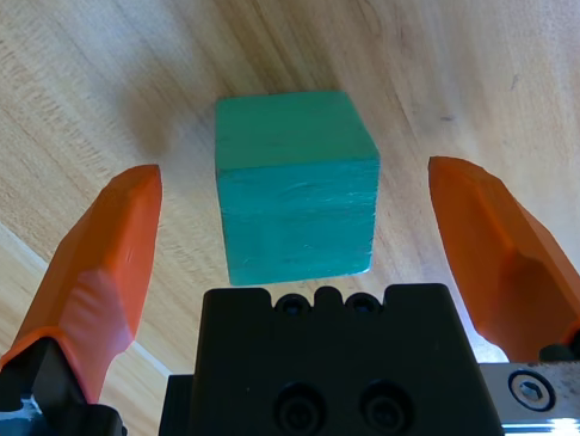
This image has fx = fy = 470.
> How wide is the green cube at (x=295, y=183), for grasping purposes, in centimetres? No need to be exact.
4 cm
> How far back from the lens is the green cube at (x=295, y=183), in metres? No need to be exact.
0.11 m
